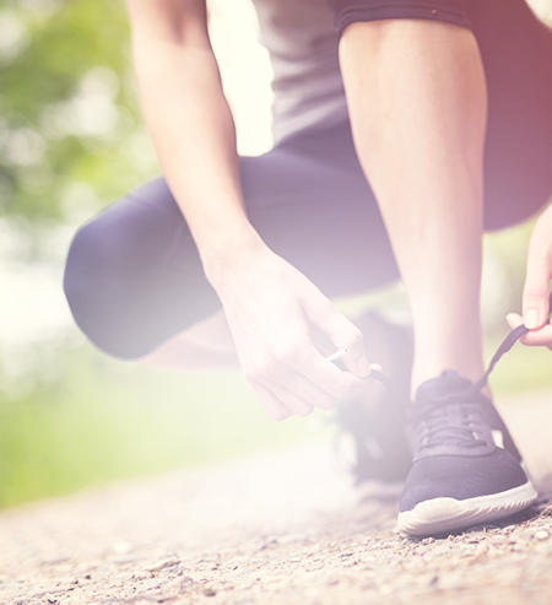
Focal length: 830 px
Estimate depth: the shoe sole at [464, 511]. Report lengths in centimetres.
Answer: 58.8 centimetres.
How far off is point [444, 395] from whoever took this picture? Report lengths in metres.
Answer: That's 0.650 metres.
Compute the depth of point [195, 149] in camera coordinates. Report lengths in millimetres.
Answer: Roughly 673 millimetres from the viewpoint.
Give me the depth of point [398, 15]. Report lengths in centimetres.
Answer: Close to 65.5 centimetres.
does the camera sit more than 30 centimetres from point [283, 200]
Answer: yep
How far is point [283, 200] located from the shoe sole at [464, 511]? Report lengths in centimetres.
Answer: Somewhere around 33.0 centimetres.
